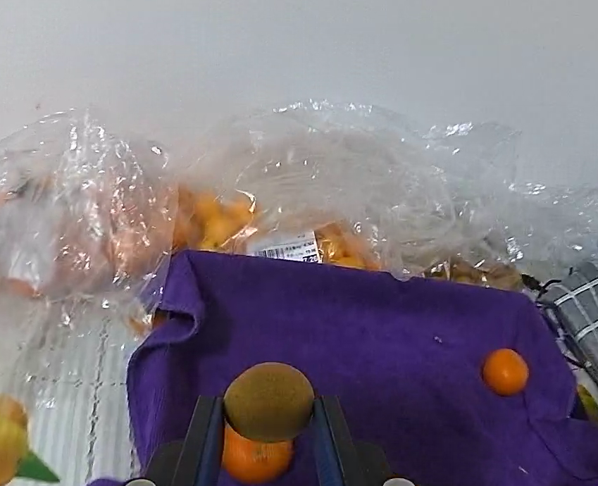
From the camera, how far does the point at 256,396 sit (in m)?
0.113

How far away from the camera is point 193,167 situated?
347 mm

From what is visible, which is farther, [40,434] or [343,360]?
[343,360]

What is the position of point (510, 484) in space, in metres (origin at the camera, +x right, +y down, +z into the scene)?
(0.154, 0.163, 0.245)

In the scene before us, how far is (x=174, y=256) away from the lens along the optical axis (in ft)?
0.994

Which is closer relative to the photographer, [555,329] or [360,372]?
[360,372]

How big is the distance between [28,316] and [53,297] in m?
0.024

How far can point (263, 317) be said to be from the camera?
32.0 cm

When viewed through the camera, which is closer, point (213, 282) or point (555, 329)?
point (213, 282)

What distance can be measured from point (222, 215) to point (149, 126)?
0.113 metres

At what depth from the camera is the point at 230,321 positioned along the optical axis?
30.8 cm

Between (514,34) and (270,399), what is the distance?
0.426 metres

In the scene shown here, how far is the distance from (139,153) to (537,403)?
379 millimetres

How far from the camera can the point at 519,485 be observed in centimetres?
24.5

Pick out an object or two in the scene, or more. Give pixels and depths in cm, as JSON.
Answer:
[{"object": "smaller orange", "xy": [505, 370], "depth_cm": 30.4}, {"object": "purple towel", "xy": [387, 344], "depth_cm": 32.9}, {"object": "greenish-brown round fruit", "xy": [269, 399], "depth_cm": 11.3}]

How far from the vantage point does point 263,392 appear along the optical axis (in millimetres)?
114

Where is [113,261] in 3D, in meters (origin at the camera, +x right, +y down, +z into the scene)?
(-0.129, 0.011, 0.283)

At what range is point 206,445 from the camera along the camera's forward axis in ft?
0.289
